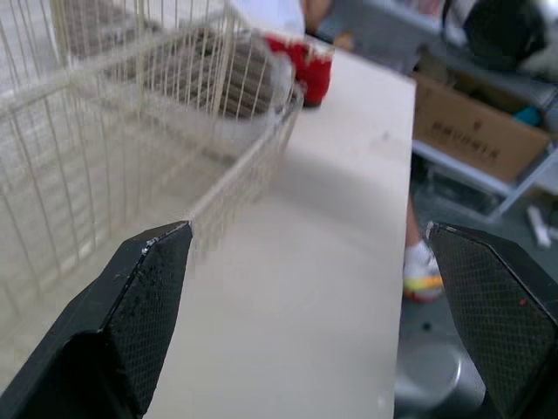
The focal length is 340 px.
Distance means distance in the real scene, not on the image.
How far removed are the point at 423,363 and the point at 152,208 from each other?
34.0 centimetres

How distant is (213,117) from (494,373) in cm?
30.3

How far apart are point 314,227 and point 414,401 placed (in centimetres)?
23.0

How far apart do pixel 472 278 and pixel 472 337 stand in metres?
0.014

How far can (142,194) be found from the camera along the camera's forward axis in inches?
11.41

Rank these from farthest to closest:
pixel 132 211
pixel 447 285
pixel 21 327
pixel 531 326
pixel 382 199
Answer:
pixel 382 199, pixel 132 211, pixel 21 327, pixel 447 285, pixel 531 326

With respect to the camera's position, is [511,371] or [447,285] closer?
[511,371]

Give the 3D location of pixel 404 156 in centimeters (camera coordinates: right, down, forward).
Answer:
(17.1, -7.0, 46.5)

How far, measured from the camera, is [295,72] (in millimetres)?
446

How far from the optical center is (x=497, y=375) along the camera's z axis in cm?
7.1

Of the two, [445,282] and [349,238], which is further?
[349,238]

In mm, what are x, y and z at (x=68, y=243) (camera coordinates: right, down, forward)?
(-148, 25, 241)

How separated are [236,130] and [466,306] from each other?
11.54 inches

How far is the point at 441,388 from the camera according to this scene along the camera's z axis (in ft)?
1.186

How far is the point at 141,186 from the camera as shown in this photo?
0.968ft

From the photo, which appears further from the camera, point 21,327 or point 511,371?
point 21,327

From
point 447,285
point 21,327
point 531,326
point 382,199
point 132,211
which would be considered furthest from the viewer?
point 382,199

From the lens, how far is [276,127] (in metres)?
0.255

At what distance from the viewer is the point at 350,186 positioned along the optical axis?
38.4 centimetres

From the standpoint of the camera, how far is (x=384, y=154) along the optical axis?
1.495 ft

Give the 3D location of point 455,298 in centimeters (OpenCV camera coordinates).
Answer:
(4.6, 2.3, 8.8)

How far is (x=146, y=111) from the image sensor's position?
328 millimetres

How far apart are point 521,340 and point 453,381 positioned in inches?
14.37
